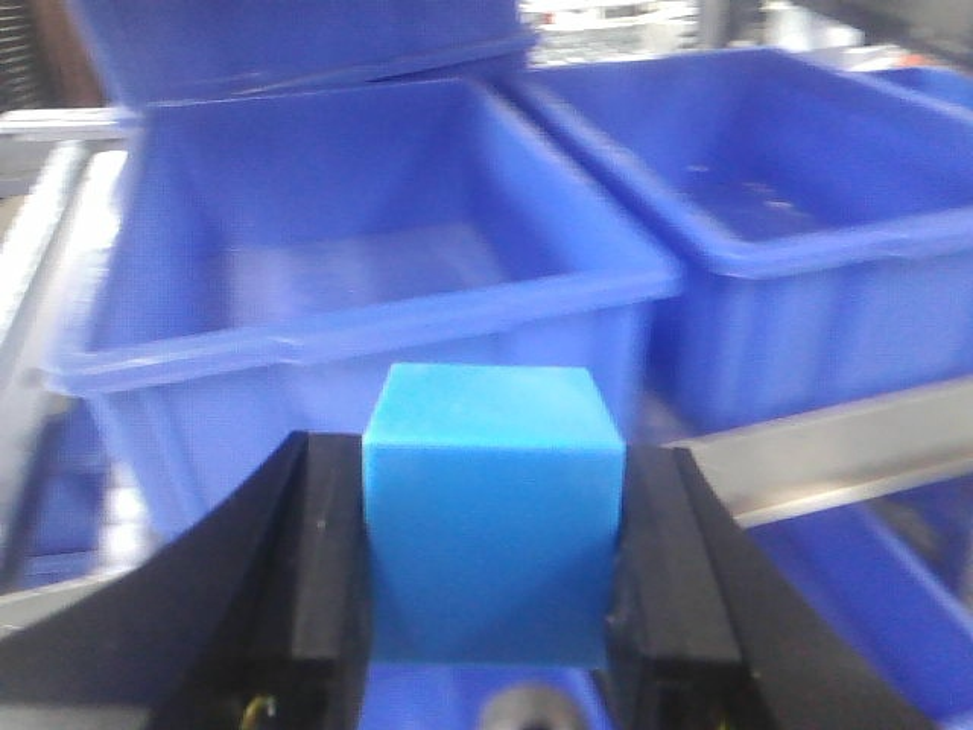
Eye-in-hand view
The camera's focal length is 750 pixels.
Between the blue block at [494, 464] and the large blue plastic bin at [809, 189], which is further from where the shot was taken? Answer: the large blue plastic bin
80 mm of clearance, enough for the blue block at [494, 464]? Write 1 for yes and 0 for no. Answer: 1
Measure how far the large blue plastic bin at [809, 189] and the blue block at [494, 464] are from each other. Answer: about 858 mm
